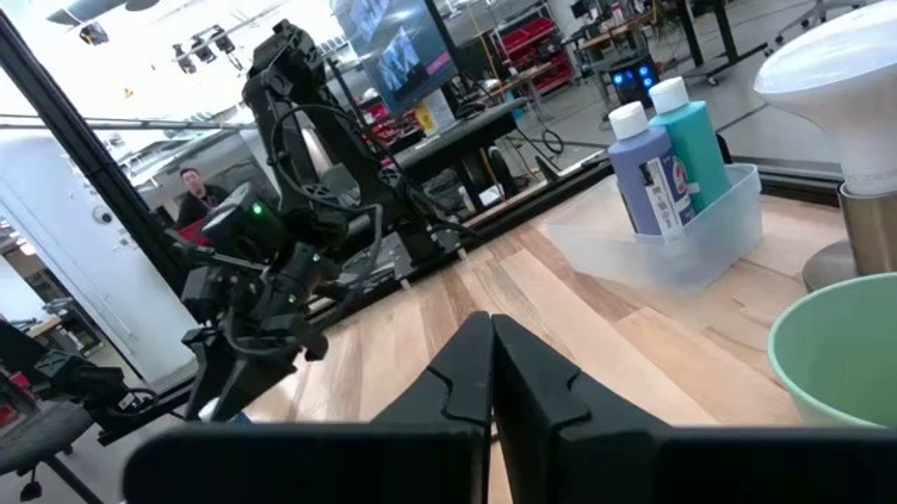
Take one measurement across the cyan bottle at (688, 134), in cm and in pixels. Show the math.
True span ≈ 11.0 cm
Endpoints: (662, 83), (720, 195)
Span in pixels = √((720 - 662)² + (195 - 83)²) = 126 px
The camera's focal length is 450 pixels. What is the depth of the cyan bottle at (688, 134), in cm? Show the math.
Distance from the camera = focal length · true span / span in pixels = 450 · 11.0 / 126 = 39.3 cm
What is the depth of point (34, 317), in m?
3.458
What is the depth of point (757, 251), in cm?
40.1
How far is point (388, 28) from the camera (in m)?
1.165
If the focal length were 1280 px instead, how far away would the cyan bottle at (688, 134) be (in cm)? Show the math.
Distance from the camera = focal length · true span / span in pixels = 1280 · 11.0 / 126 = 111.7 cm
